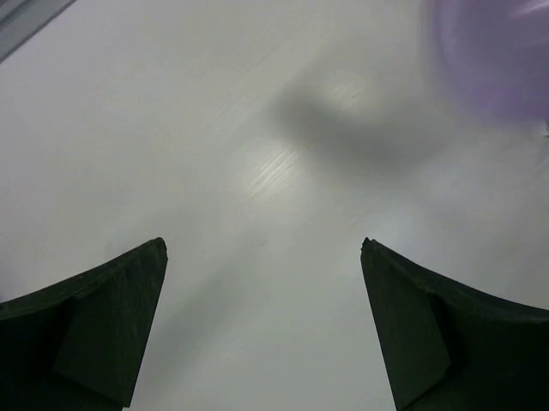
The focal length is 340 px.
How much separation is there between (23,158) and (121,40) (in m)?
0.16

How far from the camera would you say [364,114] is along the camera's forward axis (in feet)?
1.32

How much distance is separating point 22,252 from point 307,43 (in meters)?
0.39

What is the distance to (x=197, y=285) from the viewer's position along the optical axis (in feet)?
1.25

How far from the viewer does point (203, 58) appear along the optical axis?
0.37m

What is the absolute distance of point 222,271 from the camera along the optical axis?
1.256 ft

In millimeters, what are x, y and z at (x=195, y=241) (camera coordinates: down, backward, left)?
(41, -378, 93)

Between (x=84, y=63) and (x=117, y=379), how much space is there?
363mm

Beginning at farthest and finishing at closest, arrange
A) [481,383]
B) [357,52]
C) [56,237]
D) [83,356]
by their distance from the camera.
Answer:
[357,52], [56,237], [83,356], [481,383]

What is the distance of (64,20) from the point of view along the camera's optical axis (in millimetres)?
354

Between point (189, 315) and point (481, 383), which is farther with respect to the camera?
point (189, 315)

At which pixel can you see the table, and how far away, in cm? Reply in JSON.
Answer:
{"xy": [264, 244], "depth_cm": 38.9}

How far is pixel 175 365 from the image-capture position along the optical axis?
0.38 meters

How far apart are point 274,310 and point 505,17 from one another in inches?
18.26

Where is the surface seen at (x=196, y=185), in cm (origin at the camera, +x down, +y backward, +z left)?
(-2.3, -37.7, 9.2)

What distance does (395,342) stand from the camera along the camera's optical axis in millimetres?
109

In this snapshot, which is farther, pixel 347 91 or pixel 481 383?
pixel 347 91

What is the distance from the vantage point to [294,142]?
1.281ft
